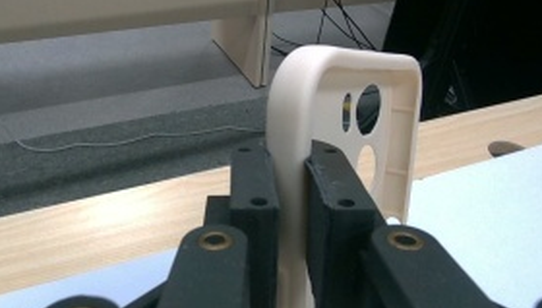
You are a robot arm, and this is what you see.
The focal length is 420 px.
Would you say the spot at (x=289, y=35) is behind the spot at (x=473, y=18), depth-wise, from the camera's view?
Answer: yes
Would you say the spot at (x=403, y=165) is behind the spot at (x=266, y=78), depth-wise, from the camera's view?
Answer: no
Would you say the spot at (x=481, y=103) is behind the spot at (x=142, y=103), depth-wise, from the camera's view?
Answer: no
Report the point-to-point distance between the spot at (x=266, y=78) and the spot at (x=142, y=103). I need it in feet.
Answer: 1.7 ft
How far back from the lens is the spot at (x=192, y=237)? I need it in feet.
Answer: 0.2 ft
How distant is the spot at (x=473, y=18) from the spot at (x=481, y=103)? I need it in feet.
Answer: 0.9 ft
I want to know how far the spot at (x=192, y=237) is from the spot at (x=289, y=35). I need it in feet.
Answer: 7.1 ft
